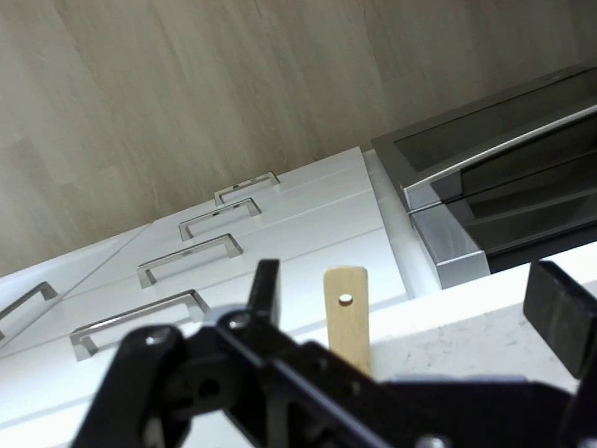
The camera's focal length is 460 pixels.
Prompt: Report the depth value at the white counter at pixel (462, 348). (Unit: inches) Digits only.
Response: 10.7

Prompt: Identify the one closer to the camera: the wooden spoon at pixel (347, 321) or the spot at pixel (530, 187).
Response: wooden spoon at pixel (347, 321)

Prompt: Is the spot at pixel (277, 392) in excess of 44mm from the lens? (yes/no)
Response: yes

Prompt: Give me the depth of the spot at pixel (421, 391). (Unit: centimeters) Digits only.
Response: 9.2

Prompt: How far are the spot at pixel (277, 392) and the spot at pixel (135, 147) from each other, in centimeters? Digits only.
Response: 125.0

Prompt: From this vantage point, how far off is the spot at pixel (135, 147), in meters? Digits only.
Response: 1.241

